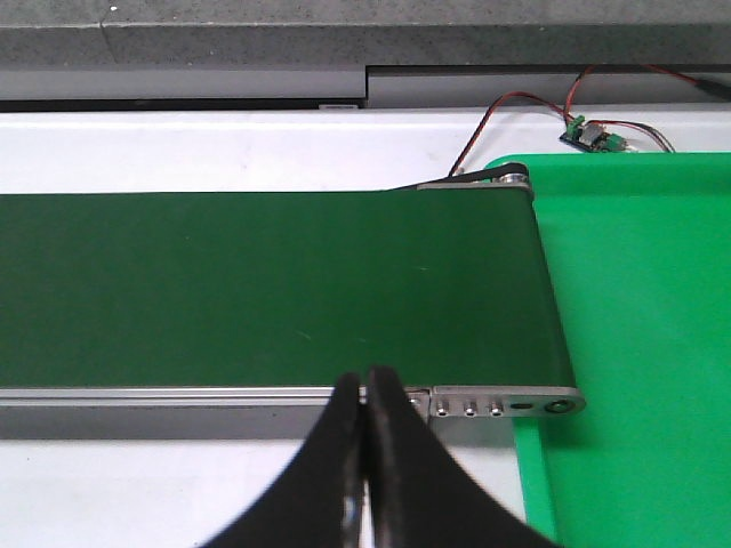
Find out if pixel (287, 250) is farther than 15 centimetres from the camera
Yes.
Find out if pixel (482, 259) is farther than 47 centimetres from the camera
No.
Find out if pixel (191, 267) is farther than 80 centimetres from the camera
No.
